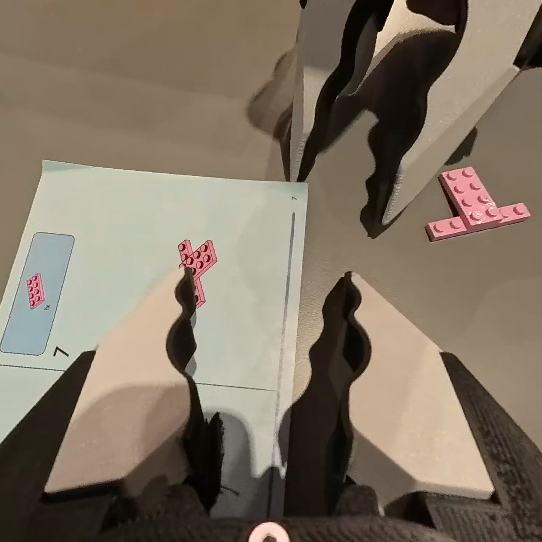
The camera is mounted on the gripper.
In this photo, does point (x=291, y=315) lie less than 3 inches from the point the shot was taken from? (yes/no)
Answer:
no
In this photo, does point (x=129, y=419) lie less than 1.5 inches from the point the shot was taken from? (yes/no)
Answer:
no
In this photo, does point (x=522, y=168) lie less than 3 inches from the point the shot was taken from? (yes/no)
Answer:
no
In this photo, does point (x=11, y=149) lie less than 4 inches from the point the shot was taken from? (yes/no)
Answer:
no
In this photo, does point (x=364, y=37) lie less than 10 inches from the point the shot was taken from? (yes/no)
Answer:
yes
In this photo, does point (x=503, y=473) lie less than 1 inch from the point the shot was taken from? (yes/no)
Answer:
no
